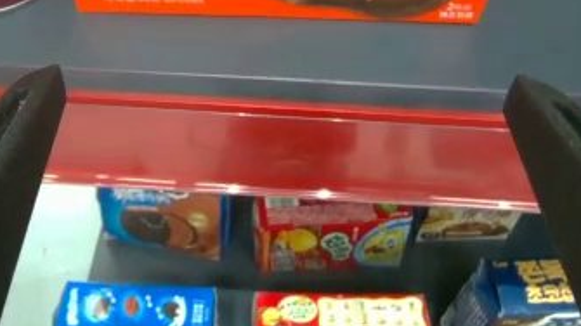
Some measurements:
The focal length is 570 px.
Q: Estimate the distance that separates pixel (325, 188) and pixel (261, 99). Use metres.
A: I'd say 0.045 metres.
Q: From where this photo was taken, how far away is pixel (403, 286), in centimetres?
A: The depth is 58.0 centimetres.
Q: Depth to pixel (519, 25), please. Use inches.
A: Estimated at 9.6 inches.
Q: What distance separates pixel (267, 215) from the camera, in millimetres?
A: 534 millimetres, roughly.
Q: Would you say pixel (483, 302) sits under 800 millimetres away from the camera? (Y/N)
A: Y
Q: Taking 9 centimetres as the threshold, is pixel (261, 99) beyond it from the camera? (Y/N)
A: Y
